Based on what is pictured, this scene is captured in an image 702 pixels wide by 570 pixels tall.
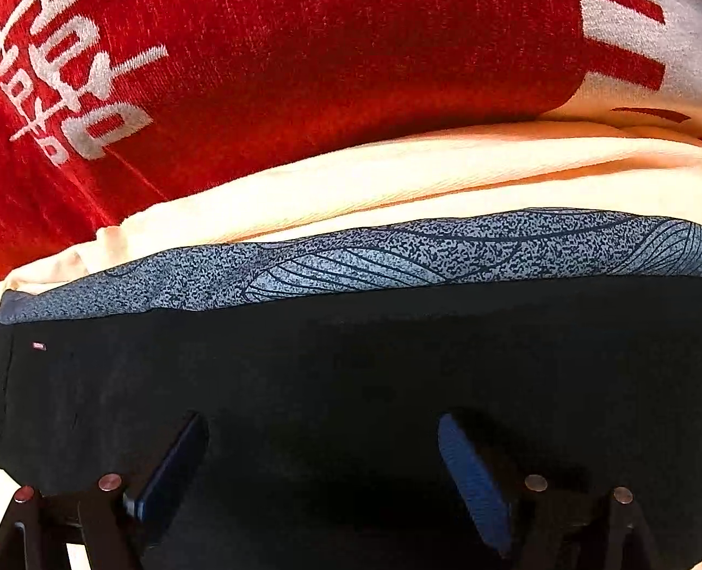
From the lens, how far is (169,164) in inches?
6.85

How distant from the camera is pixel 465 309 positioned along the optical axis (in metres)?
0.126

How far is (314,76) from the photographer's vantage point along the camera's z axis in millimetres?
131

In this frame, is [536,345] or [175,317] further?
[175,317]

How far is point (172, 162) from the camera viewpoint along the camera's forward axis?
0.172 m

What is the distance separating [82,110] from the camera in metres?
0.122

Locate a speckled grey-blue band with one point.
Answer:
(373, 266)

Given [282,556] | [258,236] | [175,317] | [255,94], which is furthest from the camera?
[258,236]

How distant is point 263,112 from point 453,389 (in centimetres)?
15.1

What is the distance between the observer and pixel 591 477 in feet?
0.289

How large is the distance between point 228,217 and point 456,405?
16.0cm

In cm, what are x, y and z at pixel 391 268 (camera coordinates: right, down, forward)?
(1.6, -0.7, 13.3)

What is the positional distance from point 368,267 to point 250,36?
11.1 centimetres

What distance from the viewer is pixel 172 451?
0.079 metres

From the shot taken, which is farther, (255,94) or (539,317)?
(255,94)

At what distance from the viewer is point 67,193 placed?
18.8 centimetres

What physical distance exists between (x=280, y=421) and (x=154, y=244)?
0.156 meters

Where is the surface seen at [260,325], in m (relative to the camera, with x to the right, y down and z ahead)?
(-0.041, 0.018, 0.147)
